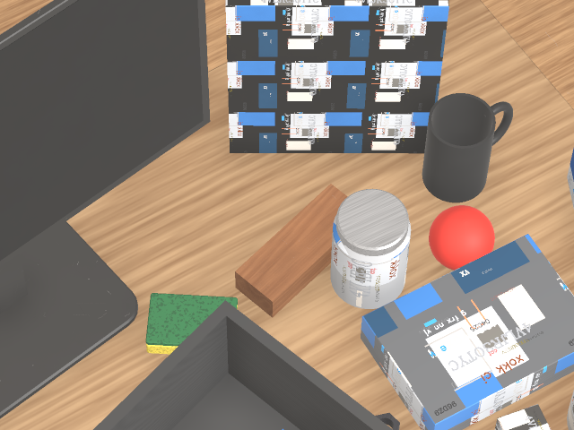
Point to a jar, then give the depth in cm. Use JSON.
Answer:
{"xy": [369, 248], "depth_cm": 198.9}

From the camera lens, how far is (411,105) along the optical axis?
83.12 inches

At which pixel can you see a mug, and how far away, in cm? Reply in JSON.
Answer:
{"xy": [463, 128], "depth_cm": 215.2}

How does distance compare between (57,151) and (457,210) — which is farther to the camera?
(457,210)

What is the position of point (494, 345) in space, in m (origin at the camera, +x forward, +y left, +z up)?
(2.015, -0.202, -0.127)

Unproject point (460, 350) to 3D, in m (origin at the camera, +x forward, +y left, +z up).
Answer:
(2.011, -0.168, -0.132)

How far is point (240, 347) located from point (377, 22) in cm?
33.8

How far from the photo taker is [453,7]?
2.29 m

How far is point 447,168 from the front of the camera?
6.908 ft

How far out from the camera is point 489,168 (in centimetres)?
217.9

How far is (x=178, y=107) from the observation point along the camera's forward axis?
2010 millimetres

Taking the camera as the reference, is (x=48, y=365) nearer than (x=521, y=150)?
Yes

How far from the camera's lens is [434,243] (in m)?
2.08

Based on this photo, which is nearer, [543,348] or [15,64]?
[15,64]

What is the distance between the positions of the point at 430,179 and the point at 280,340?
237 mm

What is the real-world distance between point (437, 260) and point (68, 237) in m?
0.38

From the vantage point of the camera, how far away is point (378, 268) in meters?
2.01

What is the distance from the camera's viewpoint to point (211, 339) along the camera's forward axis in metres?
1.95

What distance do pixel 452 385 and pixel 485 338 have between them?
62 mm
